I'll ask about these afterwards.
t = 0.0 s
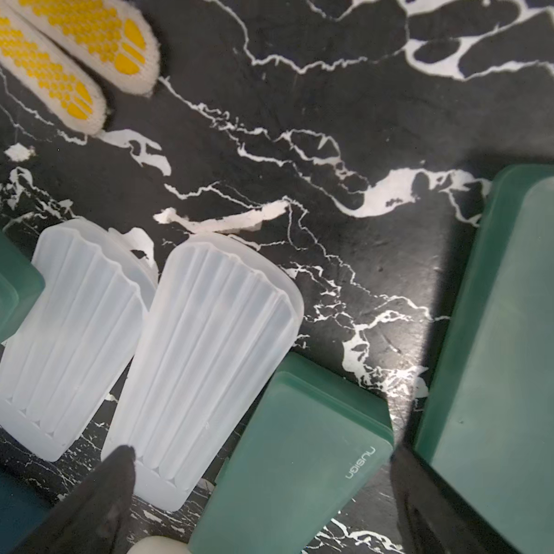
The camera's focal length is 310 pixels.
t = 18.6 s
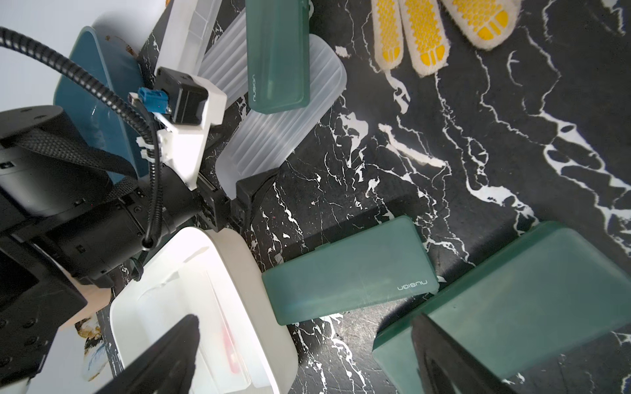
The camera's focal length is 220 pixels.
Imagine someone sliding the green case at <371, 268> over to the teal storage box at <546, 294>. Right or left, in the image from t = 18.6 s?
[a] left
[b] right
b
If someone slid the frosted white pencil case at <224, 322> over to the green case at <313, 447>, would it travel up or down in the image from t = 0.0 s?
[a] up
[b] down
b
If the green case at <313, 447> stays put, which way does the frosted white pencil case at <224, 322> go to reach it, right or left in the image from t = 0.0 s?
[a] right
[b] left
a
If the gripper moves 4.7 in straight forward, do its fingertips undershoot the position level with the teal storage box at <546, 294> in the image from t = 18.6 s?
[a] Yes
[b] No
b
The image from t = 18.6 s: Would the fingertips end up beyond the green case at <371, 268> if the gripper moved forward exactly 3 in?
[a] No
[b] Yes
a
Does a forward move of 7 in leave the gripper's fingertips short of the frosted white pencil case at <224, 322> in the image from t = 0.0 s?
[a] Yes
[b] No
b
